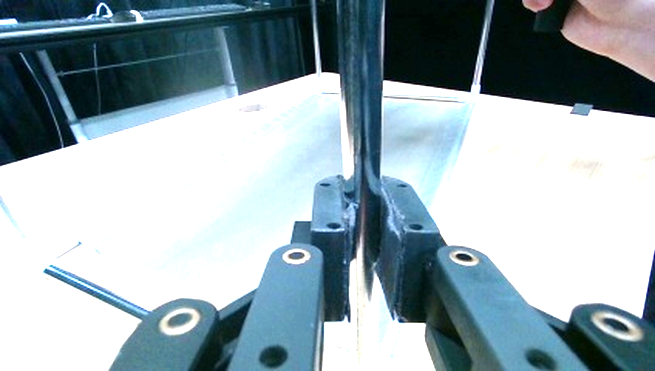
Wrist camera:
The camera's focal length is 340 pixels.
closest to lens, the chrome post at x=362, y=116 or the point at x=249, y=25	The chrome post at x=362, y=116
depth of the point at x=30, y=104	57 inches
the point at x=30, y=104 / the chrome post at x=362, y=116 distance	75 inches
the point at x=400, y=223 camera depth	3 inches
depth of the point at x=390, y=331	7 inches
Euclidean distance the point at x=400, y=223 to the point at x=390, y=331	5 inches
